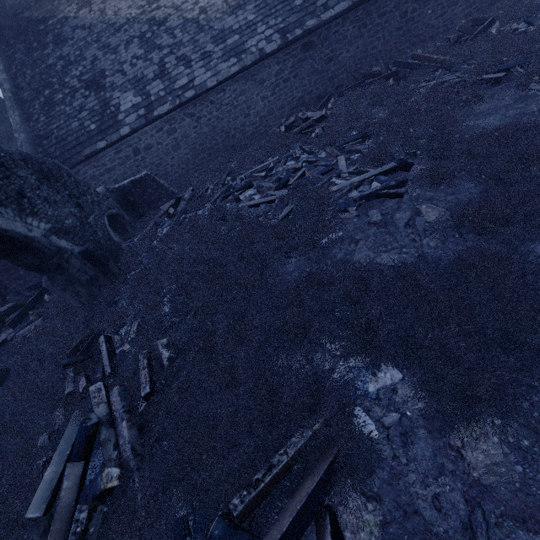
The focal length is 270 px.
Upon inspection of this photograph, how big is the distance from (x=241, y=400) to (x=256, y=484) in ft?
3.56

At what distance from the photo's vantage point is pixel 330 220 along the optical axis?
572 centimetres

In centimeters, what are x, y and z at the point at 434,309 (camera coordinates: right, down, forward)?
(208, 50, 342)

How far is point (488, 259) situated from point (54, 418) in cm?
731

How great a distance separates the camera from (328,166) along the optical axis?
25.4 feet

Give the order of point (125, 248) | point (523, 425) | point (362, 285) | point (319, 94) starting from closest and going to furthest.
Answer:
point (523, 425), point (362, 285), point (125, 248), point (319, 94)

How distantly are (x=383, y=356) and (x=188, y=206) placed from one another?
8.24 metres

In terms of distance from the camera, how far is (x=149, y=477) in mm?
3307

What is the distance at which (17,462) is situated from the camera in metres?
4.16

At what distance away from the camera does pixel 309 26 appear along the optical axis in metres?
10.5

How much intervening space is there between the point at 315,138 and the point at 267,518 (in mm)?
9733

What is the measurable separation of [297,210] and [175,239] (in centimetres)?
394

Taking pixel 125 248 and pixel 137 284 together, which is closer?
pixel 137 284

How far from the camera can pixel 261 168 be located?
9.66 metres

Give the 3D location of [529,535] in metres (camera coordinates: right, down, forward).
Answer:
(2.05, 2.10, 2.13)

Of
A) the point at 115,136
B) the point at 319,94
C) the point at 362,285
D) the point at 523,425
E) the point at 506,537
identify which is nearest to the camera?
the point at 506,537

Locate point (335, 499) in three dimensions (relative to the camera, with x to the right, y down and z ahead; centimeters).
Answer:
(65, 228, 268)

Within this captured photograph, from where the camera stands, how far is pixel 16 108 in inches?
460

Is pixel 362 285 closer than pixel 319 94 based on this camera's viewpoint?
Yes

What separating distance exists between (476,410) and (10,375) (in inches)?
391

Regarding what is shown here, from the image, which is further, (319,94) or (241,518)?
(319,94)

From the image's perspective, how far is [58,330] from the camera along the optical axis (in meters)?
6.71

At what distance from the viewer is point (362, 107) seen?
9812mm
